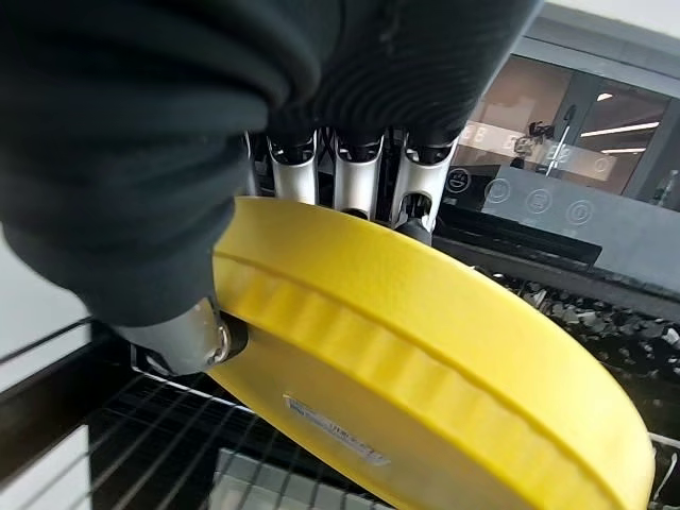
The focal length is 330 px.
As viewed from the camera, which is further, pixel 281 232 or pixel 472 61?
pixel 281 232

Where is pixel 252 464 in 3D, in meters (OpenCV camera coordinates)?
(-0.064, 0.175, 0.306)

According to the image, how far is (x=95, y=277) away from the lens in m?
0.061

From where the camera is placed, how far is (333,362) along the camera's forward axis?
83mm

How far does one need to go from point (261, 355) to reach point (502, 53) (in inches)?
4.12

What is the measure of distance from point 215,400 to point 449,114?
0.294 m

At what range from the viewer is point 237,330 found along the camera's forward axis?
0.103 metres

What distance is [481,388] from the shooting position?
3.11 inches

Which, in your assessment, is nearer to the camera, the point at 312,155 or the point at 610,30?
the point at 312,155

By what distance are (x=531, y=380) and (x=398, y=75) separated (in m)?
0.075

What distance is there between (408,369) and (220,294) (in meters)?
0.057

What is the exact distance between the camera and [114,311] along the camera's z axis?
0.072m

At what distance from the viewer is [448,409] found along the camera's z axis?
79 millimetres

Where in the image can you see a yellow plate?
(426, 361)

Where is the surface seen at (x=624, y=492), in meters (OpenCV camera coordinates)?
(0.080, 0.058, 0.087)

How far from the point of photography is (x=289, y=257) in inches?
3.69

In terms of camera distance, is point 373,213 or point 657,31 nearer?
point 373,213

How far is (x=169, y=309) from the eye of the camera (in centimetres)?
7.5
